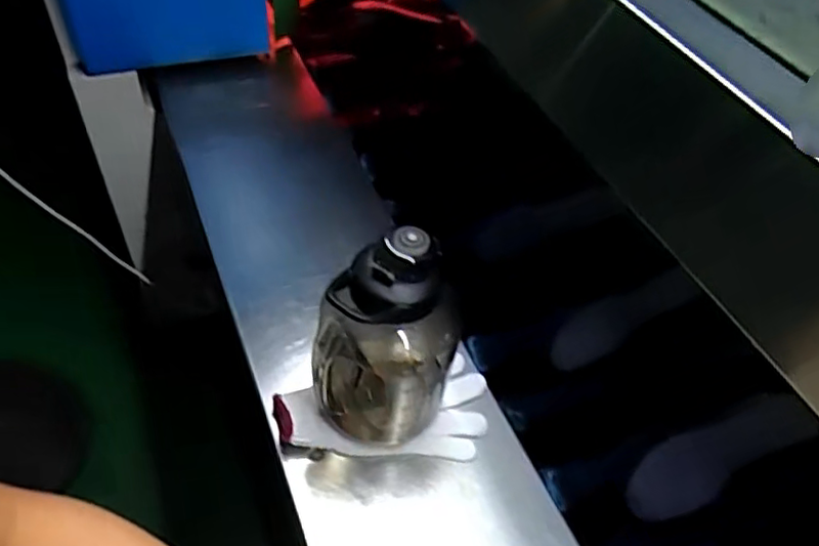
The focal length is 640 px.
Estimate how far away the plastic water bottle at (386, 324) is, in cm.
56.7
